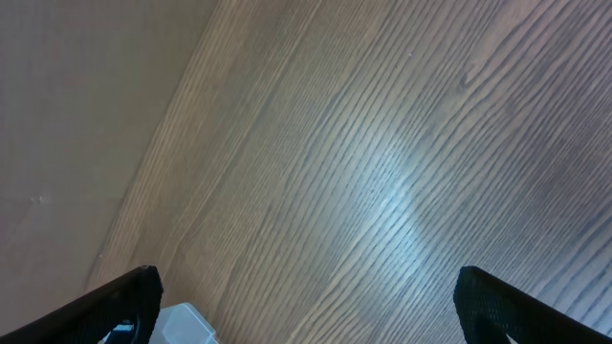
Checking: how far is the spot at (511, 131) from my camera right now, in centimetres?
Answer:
Roughly 30.2 centimetres from the viewpoint.
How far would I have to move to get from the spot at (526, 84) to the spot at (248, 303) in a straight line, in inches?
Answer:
The distance is about 16.3 inches.
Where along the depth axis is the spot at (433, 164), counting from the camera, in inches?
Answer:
The camera is 13.0 inches from the spot at (433, 164).
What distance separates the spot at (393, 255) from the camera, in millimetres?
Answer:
It's 344 millimetres away.
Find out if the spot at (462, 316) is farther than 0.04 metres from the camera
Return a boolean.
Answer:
true
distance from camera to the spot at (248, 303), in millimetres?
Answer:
I'd say 423 millimetres.
